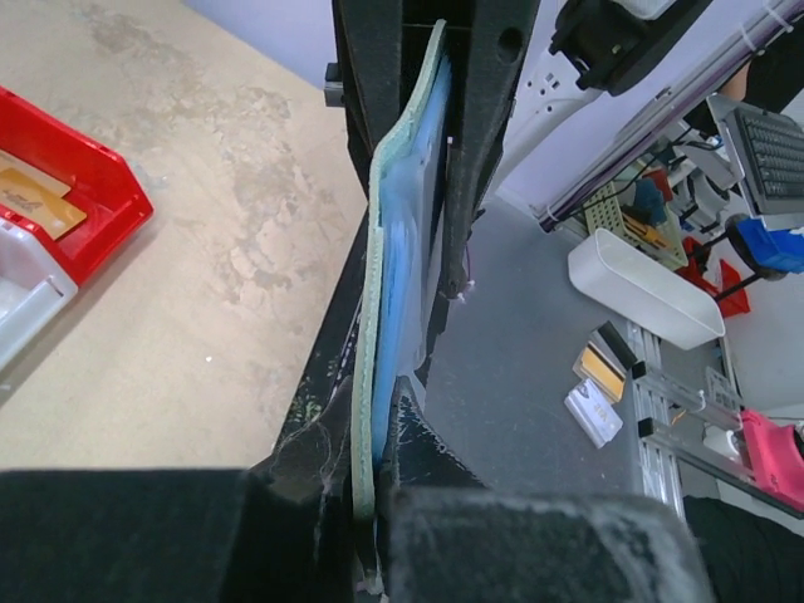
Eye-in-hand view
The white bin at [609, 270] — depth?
It's 84.5 centimeters away.
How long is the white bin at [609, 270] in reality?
I'd say 33.2 centimeters.
